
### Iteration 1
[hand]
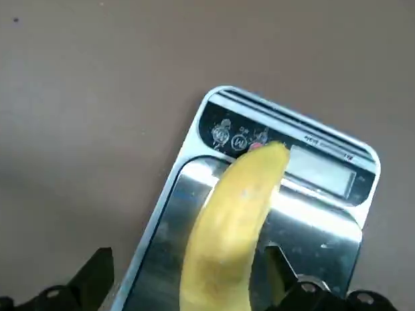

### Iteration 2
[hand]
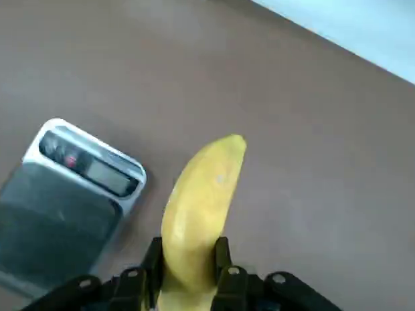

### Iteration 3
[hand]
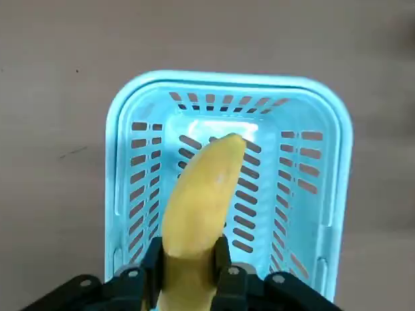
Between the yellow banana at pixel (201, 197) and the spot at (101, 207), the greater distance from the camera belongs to the spot at (101, 207).
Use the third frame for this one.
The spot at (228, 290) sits 3.7 inches from the camera.
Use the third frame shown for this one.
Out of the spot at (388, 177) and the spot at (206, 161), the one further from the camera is the spot at (388, 177).
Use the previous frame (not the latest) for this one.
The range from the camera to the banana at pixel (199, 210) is 5.4 inches.
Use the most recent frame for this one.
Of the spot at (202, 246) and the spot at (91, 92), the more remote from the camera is the spot at (91, 92).
